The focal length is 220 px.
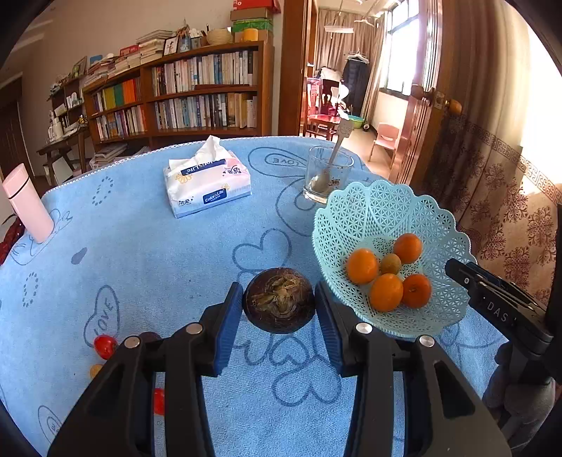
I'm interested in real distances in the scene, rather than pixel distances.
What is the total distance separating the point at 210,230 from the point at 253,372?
7.27 inches

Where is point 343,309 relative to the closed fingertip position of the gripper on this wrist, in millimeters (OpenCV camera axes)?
(30, 1, -40)

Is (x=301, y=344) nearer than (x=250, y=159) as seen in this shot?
Yes

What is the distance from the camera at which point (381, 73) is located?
301.7cm

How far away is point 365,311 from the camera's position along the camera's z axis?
0.194m

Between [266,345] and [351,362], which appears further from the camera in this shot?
[266,345]

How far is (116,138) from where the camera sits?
4.159 ft

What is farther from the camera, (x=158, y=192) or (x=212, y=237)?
(x=158, y=192)

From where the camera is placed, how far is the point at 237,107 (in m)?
1.068

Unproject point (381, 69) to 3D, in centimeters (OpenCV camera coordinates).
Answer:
(198.8, -313.8, 295.7)

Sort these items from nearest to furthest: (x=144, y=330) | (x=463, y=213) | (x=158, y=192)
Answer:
(x=144, y=330)
(x=158, y=192)
(x=463, y=213)

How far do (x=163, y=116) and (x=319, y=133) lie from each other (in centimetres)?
210.4

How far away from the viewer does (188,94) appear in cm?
101.9

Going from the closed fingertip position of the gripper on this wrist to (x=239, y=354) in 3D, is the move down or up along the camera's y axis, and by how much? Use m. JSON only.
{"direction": "down", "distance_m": 0.078}

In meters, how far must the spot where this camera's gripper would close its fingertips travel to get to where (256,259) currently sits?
0.124

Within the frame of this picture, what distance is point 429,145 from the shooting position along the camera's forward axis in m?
0.522

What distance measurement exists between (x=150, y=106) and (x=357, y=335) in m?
1.646

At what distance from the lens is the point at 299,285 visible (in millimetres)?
117

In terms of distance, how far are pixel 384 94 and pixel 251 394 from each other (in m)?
4.470

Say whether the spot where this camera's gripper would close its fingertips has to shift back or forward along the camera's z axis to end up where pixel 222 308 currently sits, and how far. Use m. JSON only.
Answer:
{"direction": "back", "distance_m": 0.040}

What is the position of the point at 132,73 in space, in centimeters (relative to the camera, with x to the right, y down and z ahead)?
(-98.3, -106.8, 90.2)

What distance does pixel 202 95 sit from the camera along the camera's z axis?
3.440 ft

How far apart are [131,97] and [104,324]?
1691 millimetres

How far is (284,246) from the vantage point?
26.9 centimetres

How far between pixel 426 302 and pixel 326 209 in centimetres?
16.3

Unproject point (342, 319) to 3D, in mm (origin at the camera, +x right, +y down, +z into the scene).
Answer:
(27, 37, 84)

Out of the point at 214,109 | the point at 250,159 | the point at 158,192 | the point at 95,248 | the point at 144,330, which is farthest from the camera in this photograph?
the point at 214,109
